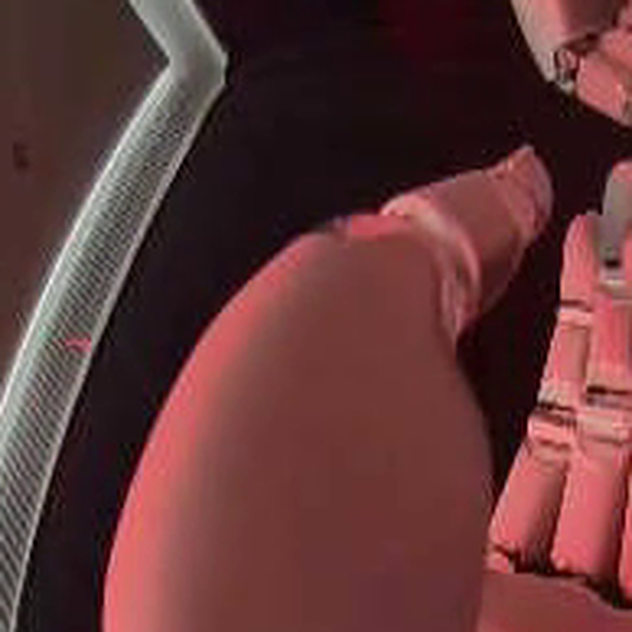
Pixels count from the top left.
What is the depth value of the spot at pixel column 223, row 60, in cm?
~175.0 centimetres.
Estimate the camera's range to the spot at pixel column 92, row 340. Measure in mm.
~1506 millimetres.
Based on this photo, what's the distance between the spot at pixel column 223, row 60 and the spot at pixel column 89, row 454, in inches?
~50.4 inches.
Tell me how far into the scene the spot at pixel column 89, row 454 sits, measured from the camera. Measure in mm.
~1385 millimetres.
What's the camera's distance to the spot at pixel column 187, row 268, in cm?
~130.6 centimetres.
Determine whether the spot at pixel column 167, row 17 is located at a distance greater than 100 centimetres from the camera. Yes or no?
Yes.
